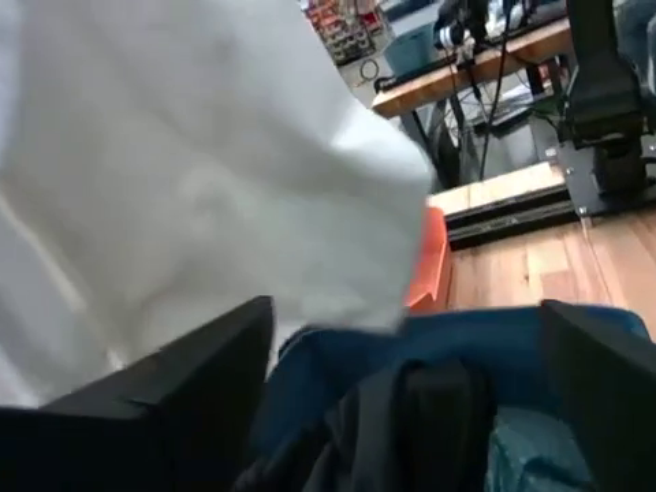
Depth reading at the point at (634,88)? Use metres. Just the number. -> 0.436
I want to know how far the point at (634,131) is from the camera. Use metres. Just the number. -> 0.468
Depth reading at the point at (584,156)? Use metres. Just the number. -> 0.613
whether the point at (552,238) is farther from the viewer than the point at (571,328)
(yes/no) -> Yes.
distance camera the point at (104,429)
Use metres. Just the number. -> 0.050
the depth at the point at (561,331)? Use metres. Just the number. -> 0.091
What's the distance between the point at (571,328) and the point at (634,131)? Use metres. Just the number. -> 0.506
